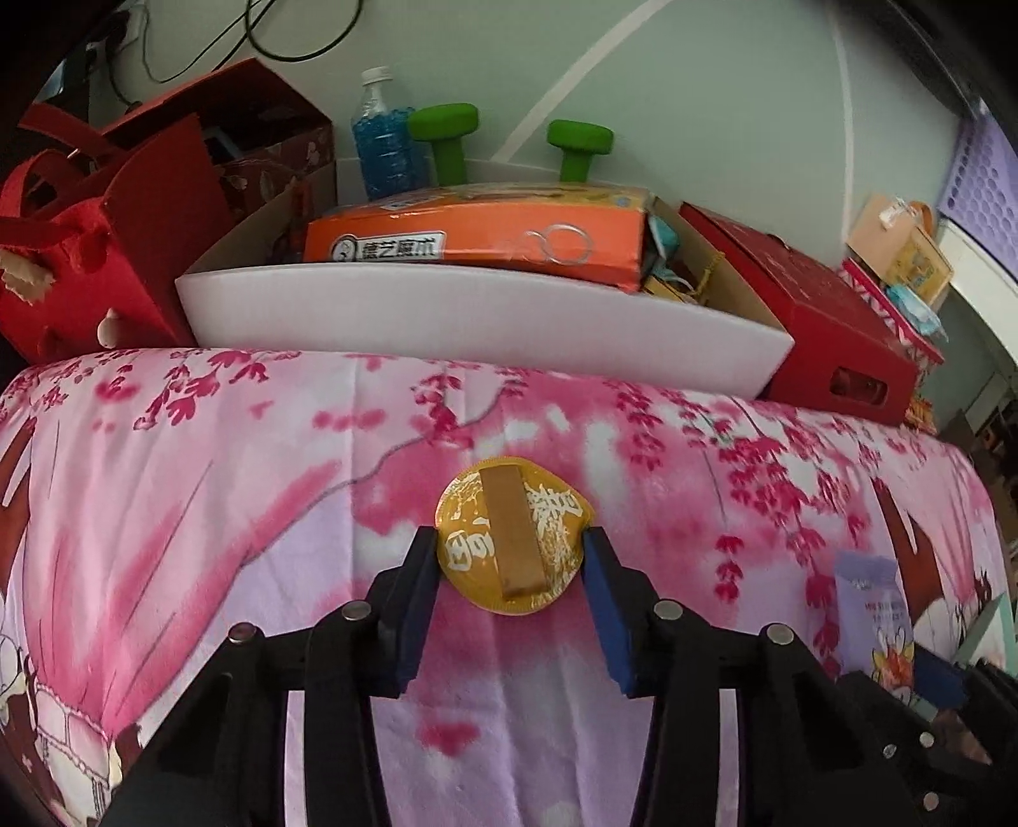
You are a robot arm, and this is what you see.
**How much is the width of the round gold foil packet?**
5 centimetres

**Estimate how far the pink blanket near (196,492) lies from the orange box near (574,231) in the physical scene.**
22 centimetres

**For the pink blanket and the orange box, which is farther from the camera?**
the orange box

